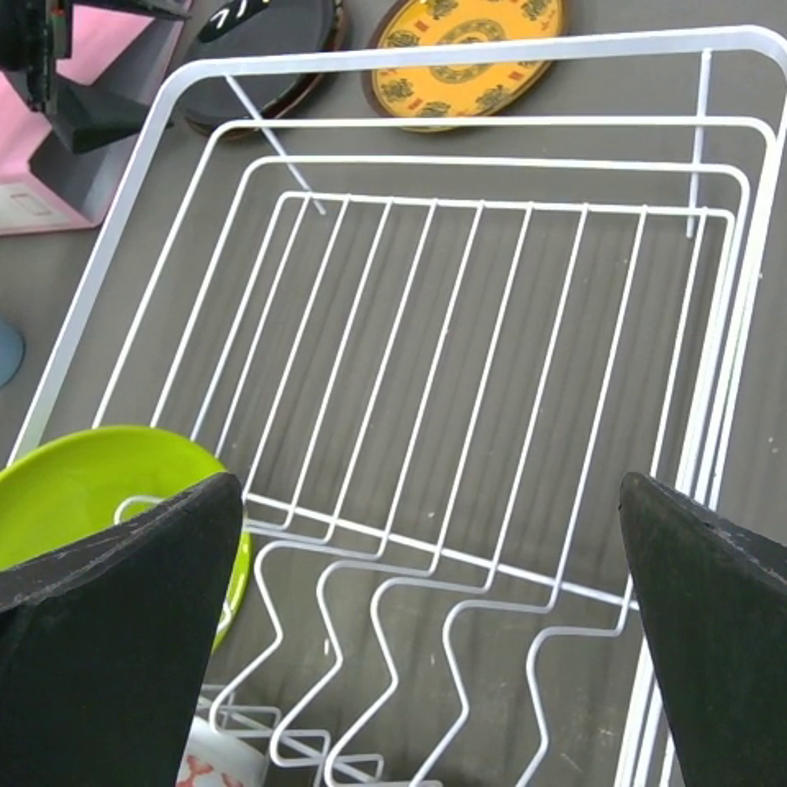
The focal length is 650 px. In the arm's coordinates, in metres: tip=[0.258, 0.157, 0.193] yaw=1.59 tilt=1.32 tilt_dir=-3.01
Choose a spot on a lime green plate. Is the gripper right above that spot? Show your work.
Lime green plate: at (58, 495)
Going straight down, the gripper lands at: (587, 586)
Offset right in the image ≈ -0.215 m
Offset up in the image ≈ 0.036 m
Image right, in the arm's axes = (cos(yaw), sin(yaw)) = (cos(1.59), sin(1.59)) = (-0.019, 1.000)
Image up, in the arm's axes = (-sin(yaw), cos(yaw)) = (-1.000, -0.019)
Move = offset right * image right + offset up * image up = -0.215 * (-0.019, 1.000) + 0.036 * (-1.000, -0.019) = (-0.032, -0.216) m
Goal = tip + move = (0.258, 0.157) + (-0.032, -0.216) = (0.226, -0.059) m
Length of the move = sqrt((-0.032)^2 + (-0.216)^2) = 0.218 m
Lined up (within 0.02 m)? 0.218 >= 0.02, so no
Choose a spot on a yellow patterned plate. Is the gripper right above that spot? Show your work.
Yellow patterned plate: at (440, 90)
Going straight down, the gripper lands at: (587, 586)
Offset right in the image ≈ -0.067 m
Offset up in the image ≈ 0.330 m
Image right, in the arm's axes = (cos(yaw), sin(yaw)) = (cos(1.59), sin(1.59)) = (-0.019, 1.000)
Image up, in the arm's axes = (-sin(yaw), cos(yaw)) = (-1.000, -0.019)
Move = offset right * image right + offset up * image up = -0.067 * (-0.019, 1.000) + 0.330 * (-1.000, -0.019) = (-0.329, -0.073) m
Goal = tip + move = (0.258, 0.157) + (-0.329, -0.073) = (-0.071, 0.084) m
Length of the move = sqrt((-0.329)^2 + (-0.073)^2) = 0.337 m
Lined up (within 0.02 m)? 0.337 >= 0.02, so no
